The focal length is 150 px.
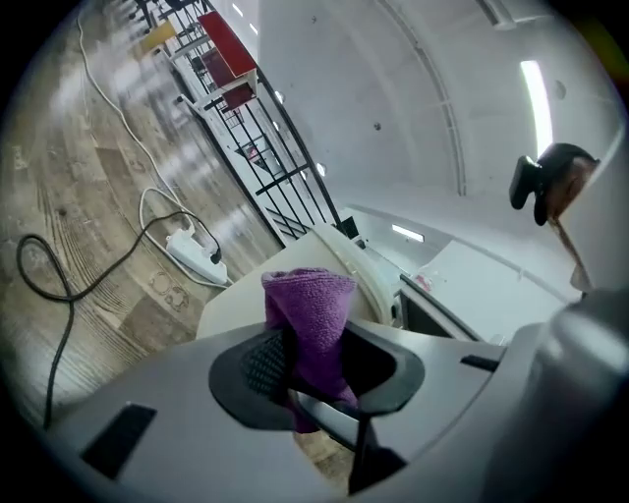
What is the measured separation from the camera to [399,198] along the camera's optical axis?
10.319 feet

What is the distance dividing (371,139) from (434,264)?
3512 mm

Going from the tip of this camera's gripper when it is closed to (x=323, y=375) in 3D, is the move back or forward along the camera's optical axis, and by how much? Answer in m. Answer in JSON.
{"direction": "back", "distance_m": 0.031}

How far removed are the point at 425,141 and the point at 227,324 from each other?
13.209 feet

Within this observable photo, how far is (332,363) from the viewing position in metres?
0.08

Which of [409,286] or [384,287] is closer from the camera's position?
[384,287]

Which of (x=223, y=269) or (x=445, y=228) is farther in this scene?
(x=445, y=228)

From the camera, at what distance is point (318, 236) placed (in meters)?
0.32

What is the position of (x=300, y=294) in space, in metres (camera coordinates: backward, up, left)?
(-0.083, -0.028, 0.008)

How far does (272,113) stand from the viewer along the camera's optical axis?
6.035 feet

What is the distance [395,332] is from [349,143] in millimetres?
5006

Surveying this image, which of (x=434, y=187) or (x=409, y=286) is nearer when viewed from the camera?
(x=409, y=286)

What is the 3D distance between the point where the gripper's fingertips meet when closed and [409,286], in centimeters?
89.9

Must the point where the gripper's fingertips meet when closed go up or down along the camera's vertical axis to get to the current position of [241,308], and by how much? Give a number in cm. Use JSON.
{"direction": "down", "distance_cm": 7.4}

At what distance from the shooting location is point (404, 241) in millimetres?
4110

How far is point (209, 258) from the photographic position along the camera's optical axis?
43.9 centimetres

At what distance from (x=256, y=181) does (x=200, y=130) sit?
0.96m

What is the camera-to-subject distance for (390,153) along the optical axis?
10.502 ft

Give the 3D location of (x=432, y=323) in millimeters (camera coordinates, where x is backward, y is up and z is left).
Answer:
(-699, -468, -713)

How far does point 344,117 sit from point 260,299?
484.1 centimetres

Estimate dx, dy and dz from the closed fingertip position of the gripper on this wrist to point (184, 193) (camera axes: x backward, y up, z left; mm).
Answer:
(-383, 280, 560)

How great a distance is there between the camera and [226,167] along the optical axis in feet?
4.86

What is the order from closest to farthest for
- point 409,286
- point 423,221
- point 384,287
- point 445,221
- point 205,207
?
1. point 384,287
2. point 205,207
3. point 409,286
4. point 445,221
5. point 423,221

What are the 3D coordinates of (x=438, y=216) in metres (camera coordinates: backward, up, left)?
(-2.124, 0.516, -2.157)

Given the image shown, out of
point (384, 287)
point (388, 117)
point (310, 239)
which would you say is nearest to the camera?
point (384, 287)

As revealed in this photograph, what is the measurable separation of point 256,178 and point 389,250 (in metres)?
4.33

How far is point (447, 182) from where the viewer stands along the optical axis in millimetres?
2418
